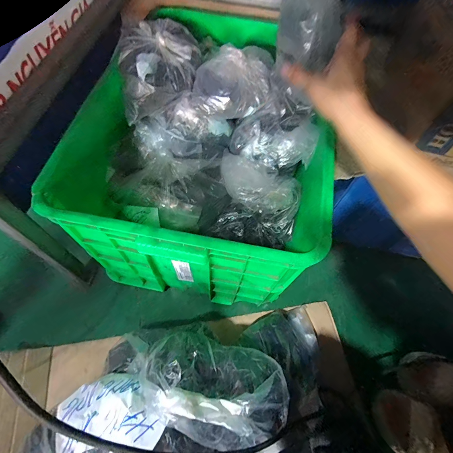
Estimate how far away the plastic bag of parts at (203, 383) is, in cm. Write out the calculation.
Edges: (135, 360), (288, 411)
True span ~ 22.9 cm
Span in pixels = sqrt((288 - 135)**2 + (411 - 360)**2) = 161 px
Focal length ~ 270 px
Distance from the camera = focal length * true span / span in pixels = 270 * 22.9 / 161 = 38.4 cm
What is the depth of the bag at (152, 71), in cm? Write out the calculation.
Edges: (130, 24), (130, 125)
True span ~ 20.0 cm
Span in pixels = 125 - 24 = 101 px
Distance from the camera = focal length * true span / span in pixels = 270 * 20.0 / 101 = 53.5 cm
